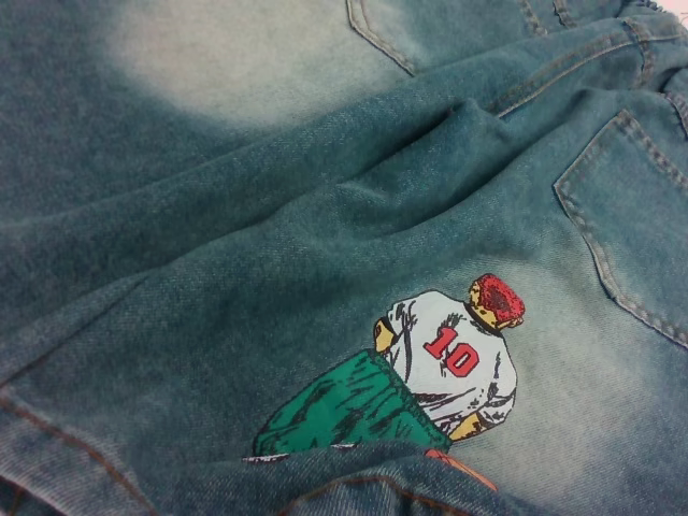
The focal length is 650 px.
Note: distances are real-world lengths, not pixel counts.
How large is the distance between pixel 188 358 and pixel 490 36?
0.273 m

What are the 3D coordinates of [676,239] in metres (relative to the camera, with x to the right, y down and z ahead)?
(0.180, -0.012, 0.352)

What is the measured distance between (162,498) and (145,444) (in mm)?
18

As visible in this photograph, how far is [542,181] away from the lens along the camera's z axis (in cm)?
31.4

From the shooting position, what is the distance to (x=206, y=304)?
0.676ft

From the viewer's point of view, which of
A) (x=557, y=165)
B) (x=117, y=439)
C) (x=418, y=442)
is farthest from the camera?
(x=557, y=165)

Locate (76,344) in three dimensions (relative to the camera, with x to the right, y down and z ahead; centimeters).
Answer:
(-7.1, 2.3, 18.1)

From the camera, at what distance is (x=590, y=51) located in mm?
379

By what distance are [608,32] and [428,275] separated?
0.226 m

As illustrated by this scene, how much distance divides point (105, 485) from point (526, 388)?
16.1cm

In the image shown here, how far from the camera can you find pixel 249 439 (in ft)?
0.670

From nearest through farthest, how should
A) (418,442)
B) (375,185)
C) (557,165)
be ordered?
1. (418,442)
2. (375,185)
3. (557,165)

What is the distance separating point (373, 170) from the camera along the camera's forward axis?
272mm

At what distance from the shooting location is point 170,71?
268 millimetres

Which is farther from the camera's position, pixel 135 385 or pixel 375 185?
pixel 375 185

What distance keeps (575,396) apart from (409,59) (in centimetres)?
18.2

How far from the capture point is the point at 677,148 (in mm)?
398

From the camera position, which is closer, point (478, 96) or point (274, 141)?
point (274, 141)

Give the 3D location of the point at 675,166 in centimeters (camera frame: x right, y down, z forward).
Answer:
(19.9, -5.6, 38.8)

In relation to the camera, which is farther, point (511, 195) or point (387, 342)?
point (511, 195)

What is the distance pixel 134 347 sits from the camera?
191mm

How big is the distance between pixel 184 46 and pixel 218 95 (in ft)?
0.088

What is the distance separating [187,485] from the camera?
7.09 inches
